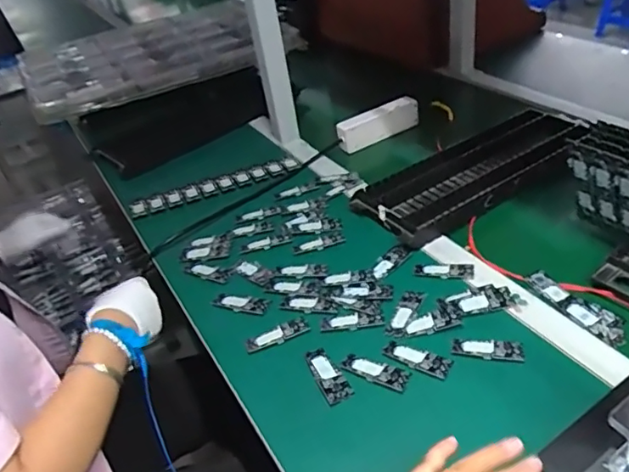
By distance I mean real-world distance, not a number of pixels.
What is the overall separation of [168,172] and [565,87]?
0.88 m

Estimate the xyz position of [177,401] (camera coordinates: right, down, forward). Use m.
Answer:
(-0.241, 0.292, 0.967)

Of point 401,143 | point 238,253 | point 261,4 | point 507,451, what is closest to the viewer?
point 507,451

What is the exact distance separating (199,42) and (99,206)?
462 millimetres

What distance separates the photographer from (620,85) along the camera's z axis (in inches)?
45.25

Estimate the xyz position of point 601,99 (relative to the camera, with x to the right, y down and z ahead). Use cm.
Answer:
(63.3, -30.1, 114.1)

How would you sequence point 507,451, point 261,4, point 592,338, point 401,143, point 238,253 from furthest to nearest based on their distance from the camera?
point 401,143, point 261,4, point 238,253, point 592,338, point 507,451

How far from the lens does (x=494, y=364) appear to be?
1.791ft

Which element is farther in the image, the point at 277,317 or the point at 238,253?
the point at 238,253

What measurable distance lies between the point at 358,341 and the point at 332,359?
0.118ft

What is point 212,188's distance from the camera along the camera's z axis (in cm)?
94.3

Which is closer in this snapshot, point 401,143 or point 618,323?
point 618,323

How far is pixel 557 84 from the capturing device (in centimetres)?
117.6

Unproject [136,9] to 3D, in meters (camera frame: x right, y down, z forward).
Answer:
(-0.815, -1.039, 2.525)

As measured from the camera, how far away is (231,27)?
1.39 m

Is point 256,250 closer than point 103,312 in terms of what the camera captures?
No

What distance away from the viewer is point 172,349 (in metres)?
1.21

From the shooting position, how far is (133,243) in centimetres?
118.3

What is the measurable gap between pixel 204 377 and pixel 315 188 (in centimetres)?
39.0

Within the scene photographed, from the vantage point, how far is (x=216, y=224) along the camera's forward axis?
32.89 inches

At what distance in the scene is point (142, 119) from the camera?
1199 mm

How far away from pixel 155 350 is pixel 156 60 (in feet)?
2.12

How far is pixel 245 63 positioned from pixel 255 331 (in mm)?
741
